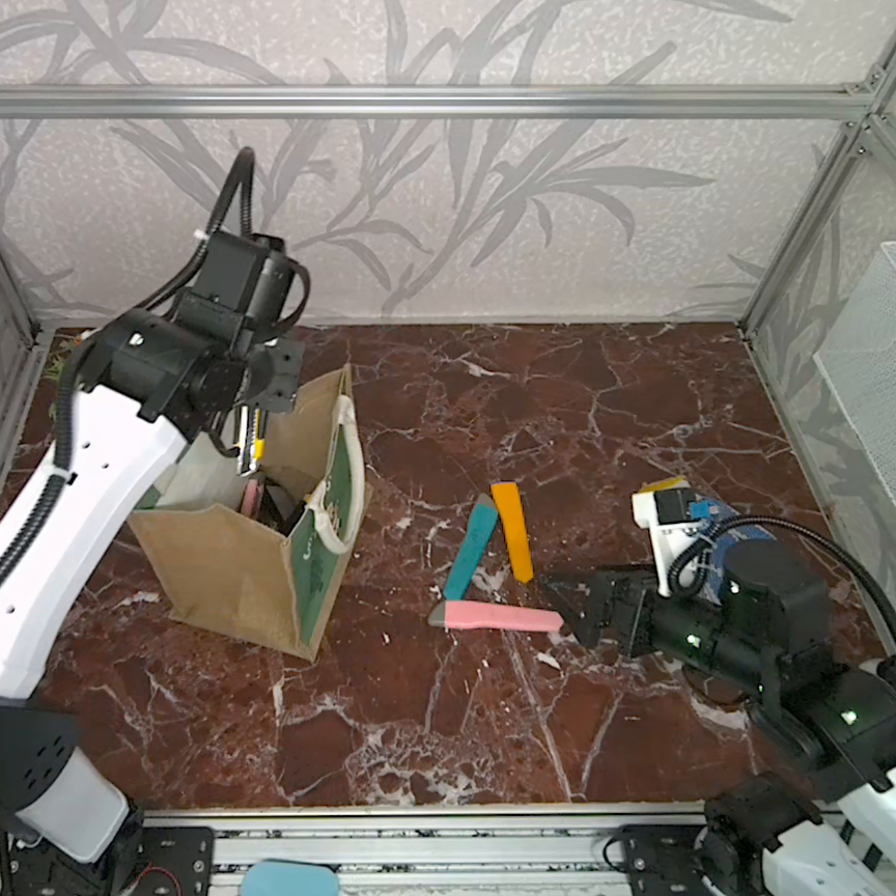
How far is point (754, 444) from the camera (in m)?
1.090
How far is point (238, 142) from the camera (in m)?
1.028
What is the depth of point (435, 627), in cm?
90.6
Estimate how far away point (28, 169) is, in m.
1.052
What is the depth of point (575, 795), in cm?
79.8
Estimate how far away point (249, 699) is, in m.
0.863
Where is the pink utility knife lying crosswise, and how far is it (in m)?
(447, 612), 0.907 m
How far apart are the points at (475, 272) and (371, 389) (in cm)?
25.2
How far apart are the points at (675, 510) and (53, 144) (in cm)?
89.0
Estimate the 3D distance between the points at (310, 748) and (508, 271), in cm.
75.3
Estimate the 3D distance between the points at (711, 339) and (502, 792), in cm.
77.1
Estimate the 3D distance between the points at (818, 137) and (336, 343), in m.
0.731
